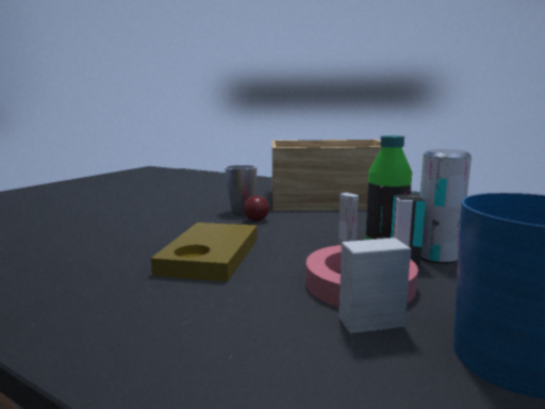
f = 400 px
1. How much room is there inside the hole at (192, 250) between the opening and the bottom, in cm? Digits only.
1.1
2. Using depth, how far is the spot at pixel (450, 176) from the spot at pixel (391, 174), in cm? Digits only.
7.1
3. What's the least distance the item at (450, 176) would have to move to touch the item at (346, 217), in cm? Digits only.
7.4
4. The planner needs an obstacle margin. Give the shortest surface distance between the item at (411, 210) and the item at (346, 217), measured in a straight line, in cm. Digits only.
4.5
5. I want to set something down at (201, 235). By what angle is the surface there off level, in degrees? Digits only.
0
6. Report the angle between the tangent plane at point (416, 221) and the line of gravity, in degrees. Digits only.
0
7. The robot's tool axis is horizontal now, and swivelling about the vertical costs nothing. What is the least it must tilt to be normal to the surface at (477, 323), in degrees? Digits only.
3
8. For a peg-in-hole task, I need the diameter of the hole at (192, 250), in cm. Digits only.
4.3
